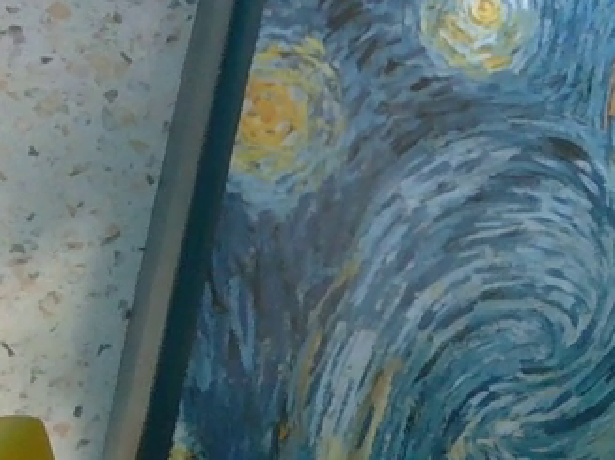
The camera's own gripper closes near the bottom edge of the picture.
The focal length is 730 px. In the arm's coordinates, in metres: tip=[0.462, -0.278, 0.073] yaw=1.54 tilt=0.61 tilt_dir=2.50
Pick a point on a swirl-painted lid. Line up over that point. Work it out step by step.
Swirl-painted lid: pixel (512, 173)
Spot straight below the gripper: (370, 459)
Error right in the picture ≈ 0.010 m
Error up in the picture ≈ 0.036 m
Picture right, in the arm's axes = (cos(yaw), sin(yaw)) = (cos(1.54), sin(1.54)) = (0.031, 1.000)
Picture up, in the arm's axes = (-sin(yaw), cos(yaw)) = (-1.000, 0.031)
Move = error right × picture right + error up × picture up = 0.010 × (0.031, 1.000) + 0.036 × (-1.000, 0.031) = (-0.036, 0.011) m
Target = tip + move = (0.462, -0.278) + (-0.036, 0.011) = (0.426, -0.267) m
Distance to move = √((-0.036)² + 0.011²) = 0.038 m
Lined up before moving (within 0.02 m)? 0.038 ≥ 0.02, so no
